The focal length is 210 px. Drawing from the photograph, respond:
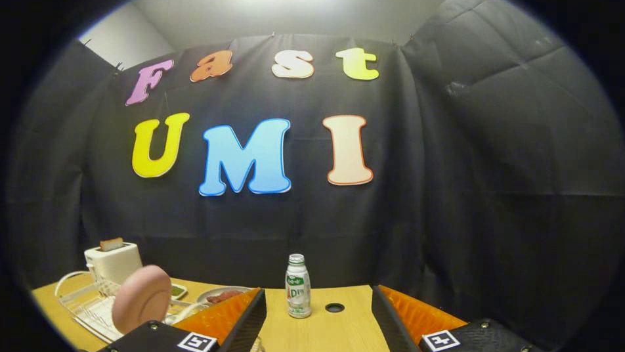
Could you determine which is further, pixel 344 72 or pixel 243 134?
pixel 344 72

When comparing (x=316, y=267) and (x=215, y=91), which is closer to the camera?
(x=316, y=267)

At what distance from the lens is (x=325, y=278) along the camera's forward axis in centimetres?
65.7

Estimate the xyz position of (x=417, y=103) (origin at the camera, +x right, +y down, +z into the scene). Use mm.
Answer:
(421, -358, 766)

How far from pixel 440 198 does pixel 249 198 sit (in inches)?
25.73

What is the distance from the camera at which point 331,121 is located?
754 millimetres

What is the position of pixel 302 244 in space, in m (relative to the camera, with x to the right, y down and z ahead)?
(-0.033, 0.258, 0.677)

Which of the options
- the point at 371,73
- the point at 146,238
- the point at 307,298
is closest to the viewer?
the point at 307,298

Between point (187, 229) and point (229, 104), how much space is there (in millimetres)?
566

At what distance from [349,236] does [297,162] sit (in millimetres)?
336

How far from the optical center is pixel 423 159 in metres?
0.72

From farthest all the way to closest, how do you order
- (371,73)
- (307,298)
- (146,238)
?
(371,73), (146,238), (307,298)

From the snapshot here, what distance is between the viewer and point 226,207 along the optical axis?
694mm

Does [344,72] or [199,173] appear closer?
[199,173]

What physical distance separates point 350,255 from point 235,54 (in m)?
1.12

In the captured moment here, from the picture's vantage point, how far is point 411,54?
2.598ft

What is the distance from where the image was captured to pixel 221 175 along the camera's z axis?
2.342 feet

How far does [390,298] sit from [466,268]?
61.0 centimetres

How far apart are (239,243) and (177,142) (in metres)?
0.52

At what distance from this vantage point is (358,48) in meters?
0.86

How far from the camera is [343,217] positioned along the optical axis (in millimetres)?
696

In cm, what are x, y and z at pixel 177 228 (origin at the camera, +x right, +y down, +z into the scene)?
(-51.1, 20.6, 67.1)

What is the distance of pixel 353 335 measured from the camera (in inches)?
13.23
